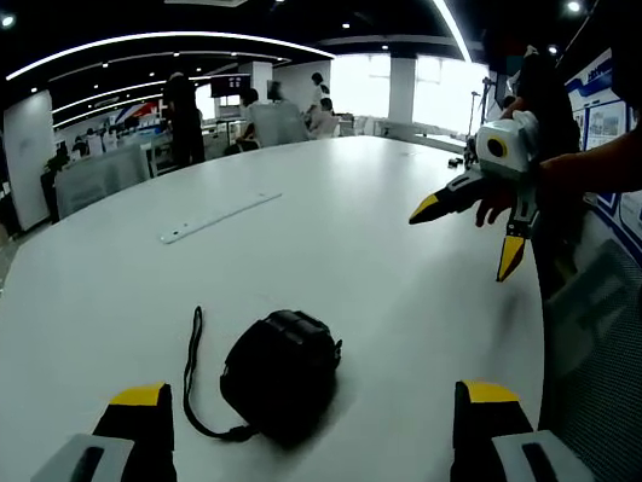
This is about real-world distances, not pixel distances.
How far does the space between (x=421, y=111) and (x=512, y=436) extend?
18.967 ft

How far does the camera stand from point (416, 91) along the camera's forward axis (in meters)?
4.59

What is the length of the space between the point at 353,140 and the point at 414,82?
4432 millimetres

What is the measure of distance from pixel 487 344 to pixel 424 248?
20.8 centimetres

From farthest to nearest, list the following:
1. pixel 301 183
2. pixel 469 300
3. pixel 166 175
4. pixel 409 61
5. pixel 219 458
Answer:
pixel 409 61 > pixel 166 175 > pixel 301 183 > pixel 469 300 > pixel 219 458

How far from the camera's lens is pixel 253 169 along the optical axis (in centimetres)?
82.6

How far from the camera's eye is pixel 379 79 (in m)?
5.03

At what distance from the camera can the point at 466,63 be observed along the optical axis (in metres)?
3.68

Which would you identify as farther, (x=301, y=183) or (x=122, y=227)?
(x=301, y=183)

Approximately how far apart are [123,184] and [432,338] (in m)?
1.22

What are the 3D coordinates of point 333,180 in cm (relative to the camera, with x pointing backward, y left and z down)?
(-71.5, -3.3, -17.2)

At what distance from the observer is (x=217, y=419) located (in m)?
0.16

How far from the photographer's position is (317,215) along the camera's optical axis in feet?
1.64

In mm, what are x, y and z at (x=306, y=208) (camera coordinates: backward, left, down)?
(-530, 30, -68)

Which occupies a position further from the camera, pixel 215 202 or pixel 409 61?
pixel 409 61

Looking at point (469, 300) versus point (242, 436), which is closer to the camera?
point (242, 436)

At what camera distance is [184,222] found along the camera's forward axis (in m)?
0.47

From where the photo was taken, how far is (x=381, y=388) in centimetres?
19.3

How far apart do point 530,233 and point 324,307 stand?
10.05 inches

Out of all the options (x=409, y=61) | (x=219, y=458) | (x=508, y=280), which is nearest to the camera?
(x=219, y=458)

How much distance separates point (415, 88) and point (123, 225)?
228.18 inches

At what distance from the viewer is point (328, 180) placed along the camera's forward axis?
71.4 cm

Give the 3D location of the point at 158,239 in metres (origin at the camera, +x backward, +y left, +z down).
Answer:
(-0.410, 0.302, -0.007)
